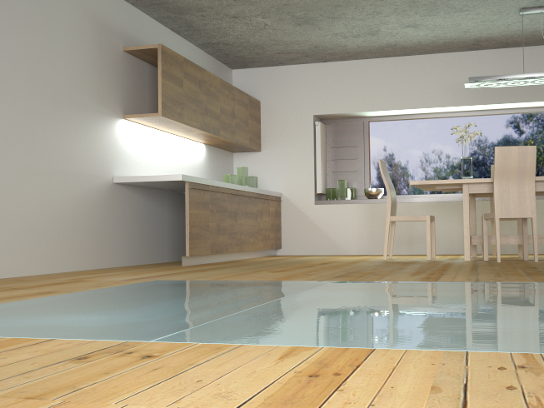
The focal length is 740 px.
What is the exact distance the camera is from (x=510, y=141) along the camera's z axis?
30.1 ft

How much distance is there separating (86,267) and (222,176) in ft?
11.4

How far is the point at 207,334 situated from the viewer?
6.71 feet

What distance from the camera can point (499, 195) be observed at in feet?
21.4

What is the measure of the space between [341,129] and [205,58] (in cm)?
207

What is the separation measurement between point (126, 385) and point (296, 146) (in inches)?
323

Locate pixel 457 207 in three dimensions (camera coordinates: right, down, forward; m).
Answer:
(2.23, 0.05, 8.89)

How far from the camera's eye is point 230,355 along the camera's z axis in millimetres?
1679

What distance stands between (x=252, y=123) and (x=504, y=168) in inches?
144

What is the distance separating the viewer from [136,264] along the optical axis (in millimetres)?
6912

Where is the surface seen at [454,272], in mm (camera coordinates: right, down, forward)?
(1223, 461, 4951)

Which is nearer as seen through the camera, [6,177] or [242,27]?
[6,177]

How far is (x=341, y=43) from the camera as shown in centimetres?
848

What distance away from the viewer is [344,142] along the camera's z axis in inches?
381

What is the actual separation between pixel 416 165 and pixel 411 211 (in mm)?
745

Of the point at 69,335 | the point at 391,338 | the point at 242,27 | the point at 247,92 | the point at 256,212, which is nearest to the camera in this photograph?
the point at 391,338

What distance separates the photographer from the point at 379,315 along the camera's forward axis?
2439 mm

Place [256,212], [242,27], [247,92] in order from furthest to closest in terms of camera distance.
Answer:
[247,92], [256,212], [242,27]

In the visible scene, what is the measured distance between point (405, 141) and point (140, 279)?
5.62 meters

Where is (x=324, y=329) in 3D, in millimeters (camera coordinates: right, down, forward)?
(151, 360, 2118)

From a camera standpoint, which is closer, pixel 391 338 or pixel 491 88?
pixel 391 338

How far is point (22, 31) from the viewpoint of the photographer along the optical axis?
527 centimetres

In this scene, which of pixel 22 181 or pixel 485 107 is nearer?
pixel 22 181
